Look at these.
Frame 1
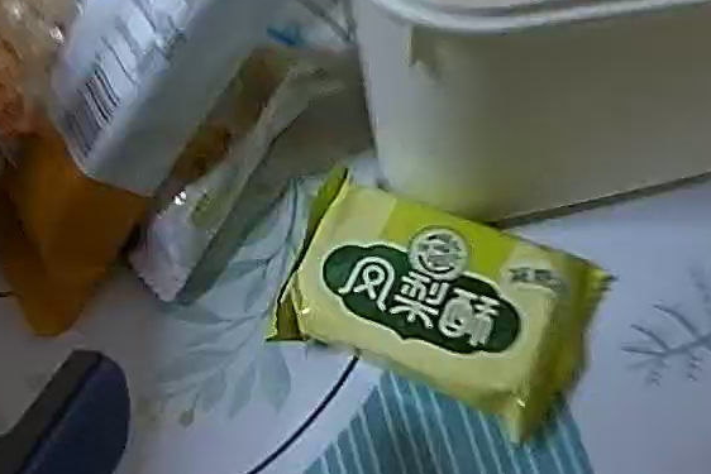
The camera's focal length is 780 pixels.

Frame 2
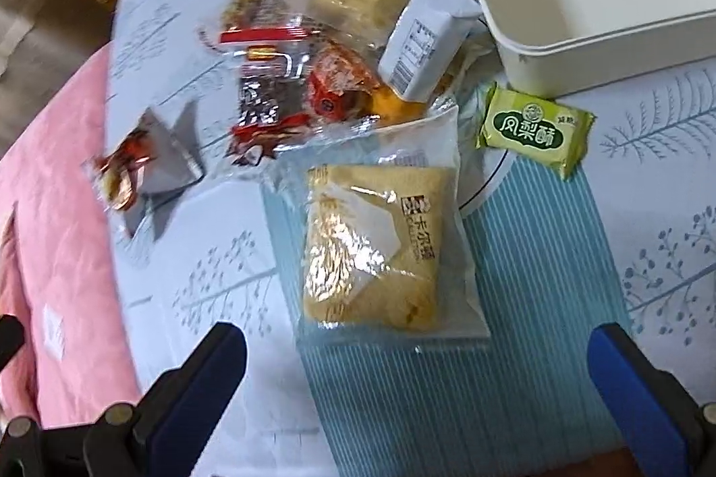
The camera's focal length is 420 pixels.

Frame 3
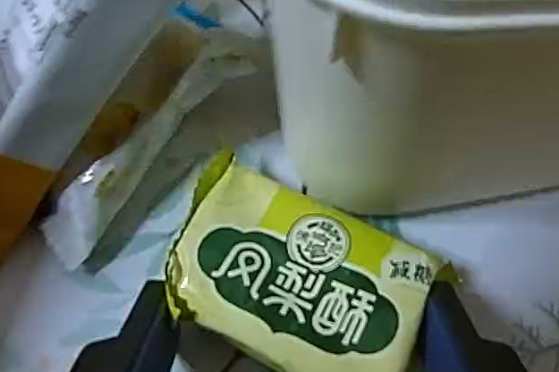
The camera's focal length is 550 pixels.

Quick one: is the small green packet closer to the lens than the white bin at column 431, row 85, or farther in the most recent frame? farther
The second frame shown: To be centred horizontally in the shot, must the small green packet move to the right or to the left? left
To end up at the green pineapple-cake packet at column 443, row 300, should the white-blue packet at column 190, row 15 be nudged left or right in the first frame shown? right
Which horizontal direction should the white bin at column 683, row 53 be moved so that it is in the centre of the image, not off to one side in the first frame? left
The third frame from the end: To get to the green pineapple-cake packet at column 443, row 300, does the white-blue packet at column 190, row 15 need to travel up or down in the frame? down
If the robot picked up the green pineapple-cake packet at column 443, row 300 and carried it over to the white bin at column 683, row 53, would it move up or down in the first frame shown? up
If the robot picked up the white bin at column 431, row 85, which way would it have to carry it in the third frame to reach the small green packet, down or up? down
